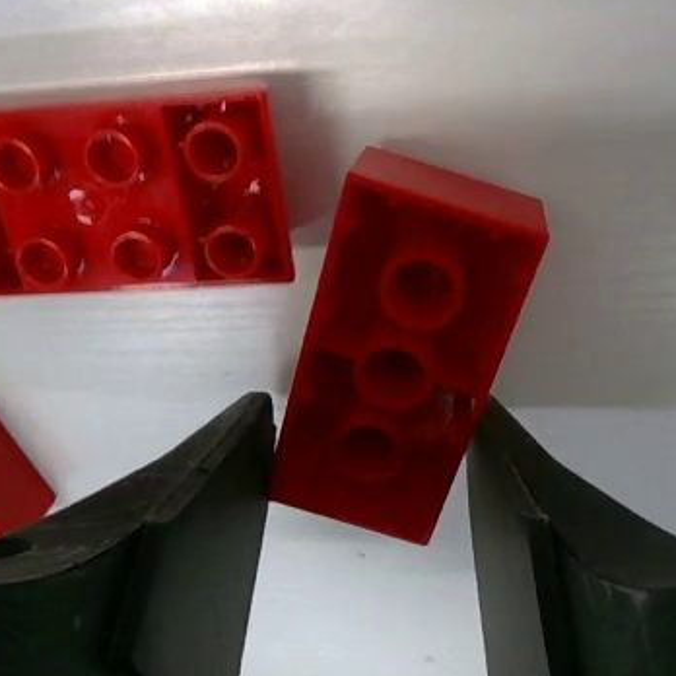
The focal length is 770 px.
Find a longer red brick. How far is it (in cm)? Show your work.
Pixel: (86, 189)
Endpoints: (77, 103), (92, 289)
Apparent size = √((92 − 77)² + (289 − 103)²) = 187 px
Real size ≈ 3.1 cm
Distance from the camera = focal length × real size ÷ apparent size = 770 × 3.1 ÷ 187 = 12.8 cm
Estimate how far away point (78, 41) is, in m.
0.128
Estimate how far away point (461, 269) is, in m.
0.118
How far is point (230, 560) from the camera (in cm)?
10.8
